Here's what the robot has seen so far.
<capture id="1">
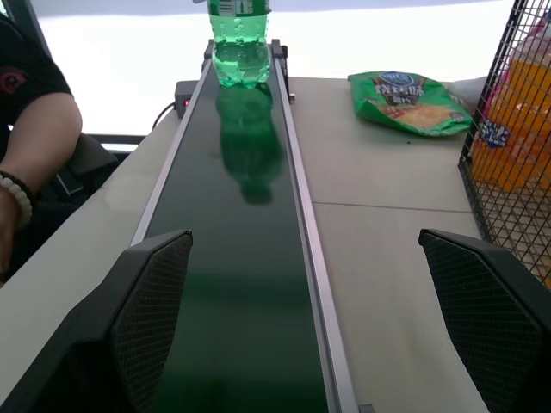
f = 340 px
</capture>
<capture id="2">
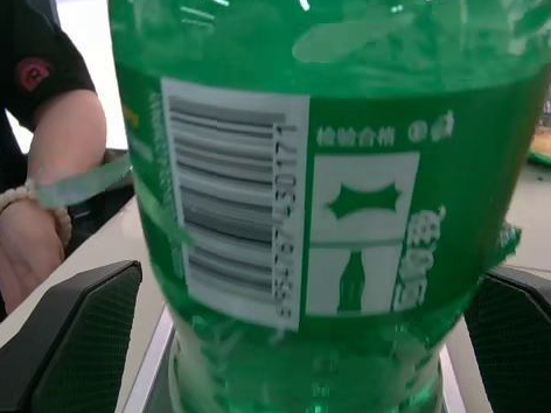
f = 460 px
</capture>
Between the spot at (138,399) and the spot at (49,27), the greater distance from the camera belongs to the spot at (49,27).
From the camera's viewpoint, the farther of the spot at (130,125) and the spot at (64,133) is the spot at (64,133).
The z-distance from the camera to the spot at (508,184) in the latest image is 7 centimetres.
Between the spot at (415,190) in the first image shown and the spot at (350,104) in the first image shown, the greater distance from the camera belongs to the spot at (350,104) in the first image shown.
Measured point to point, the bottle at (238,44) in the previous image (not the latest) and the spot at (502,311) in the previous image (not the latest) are 35 centimetres apart.
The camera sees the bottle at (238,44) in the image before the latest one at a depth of 35 centimetres.
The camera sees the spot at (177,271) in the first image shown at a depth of 9 centimetres.
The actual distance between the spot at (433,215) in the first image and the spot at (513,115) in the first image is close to 11 centimetres.
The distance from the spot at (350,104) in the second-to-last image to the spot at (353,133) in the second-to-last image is 9 centimetres.
